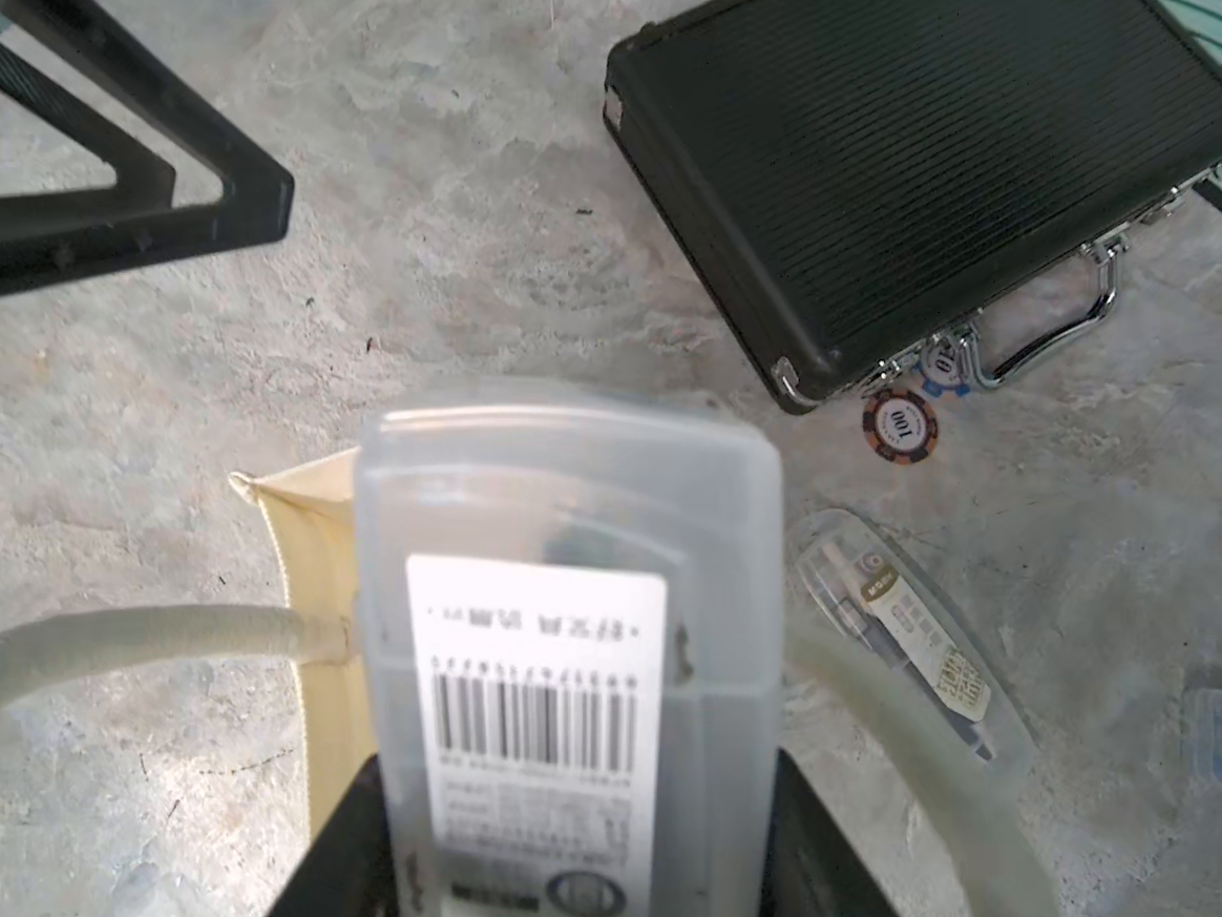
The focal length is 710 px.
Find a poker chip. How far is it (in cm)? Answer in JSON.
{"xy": [900, 422], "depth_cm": 38.5}
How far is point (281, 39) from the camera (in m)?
0.448
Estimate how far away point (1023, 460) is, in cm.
38.6
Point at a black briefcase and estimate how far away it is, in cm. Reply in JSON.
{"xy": [921, 117], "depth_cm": 37.2}
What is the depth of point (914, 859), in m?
0.326
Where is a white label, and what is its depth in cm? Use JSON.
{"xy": [536, 642], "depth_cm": 6.9}
